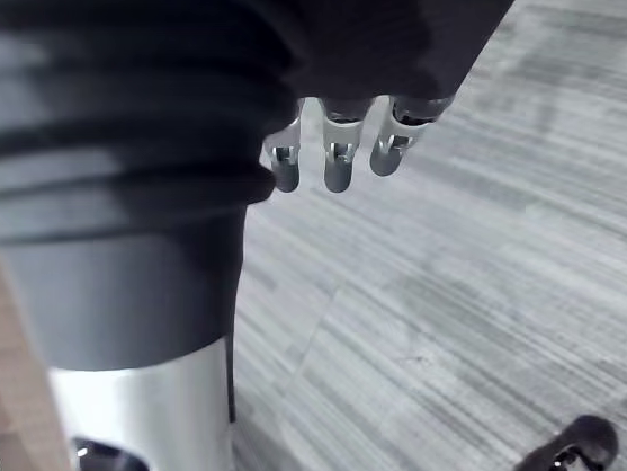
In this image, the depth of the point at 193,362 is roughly 58 mm.
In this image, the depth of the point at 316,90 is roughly 91 mm.
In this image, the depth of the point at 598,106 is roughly 489 mm.
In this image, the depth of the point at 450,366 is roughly 567 mm.
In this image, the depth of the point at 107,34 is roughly 39 mm.
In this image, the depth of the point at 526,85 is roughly 534 mm.
